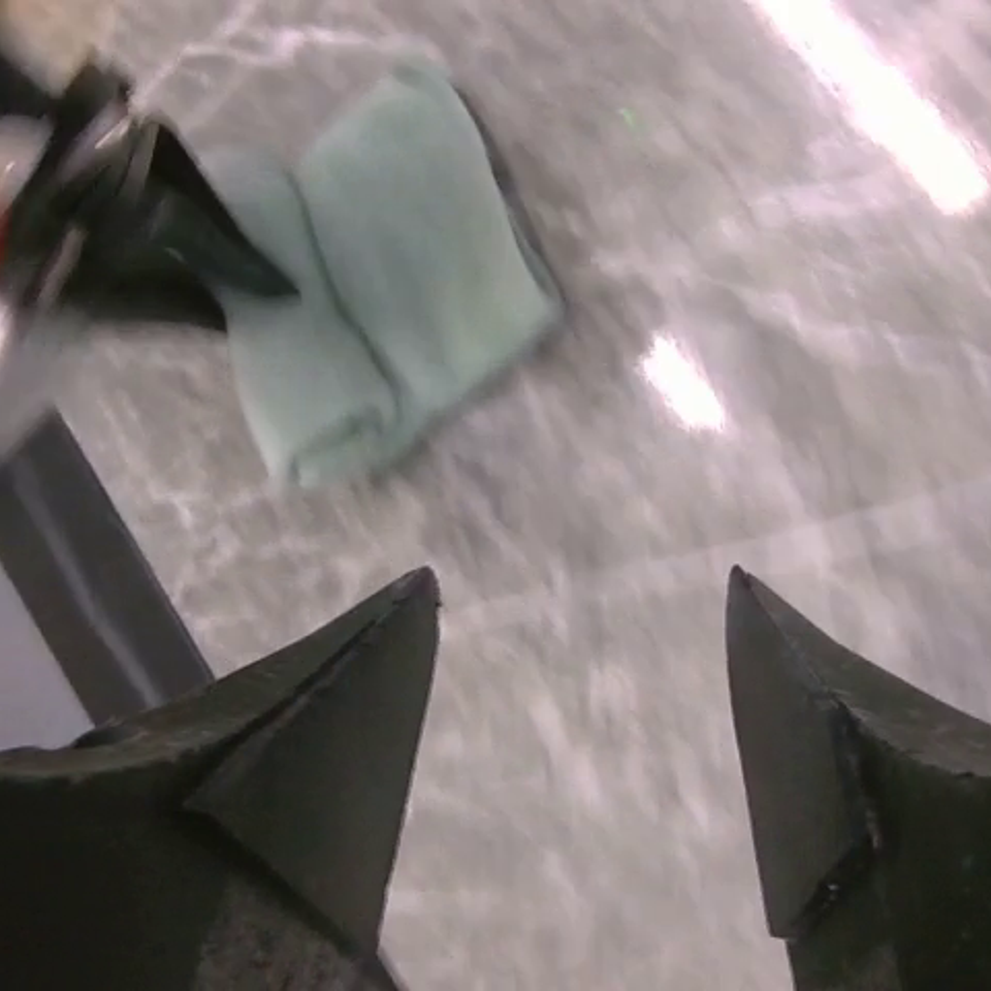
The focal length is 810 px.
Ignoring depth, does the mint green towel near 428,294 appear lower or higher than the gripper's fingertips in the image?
higher
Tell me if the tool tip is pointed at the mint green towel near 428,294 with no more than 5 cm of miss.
no
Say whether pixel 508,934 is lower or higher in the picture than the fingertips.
lower
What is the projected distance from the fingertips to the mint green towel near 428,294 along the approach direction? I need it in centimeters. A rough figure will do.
19 cm
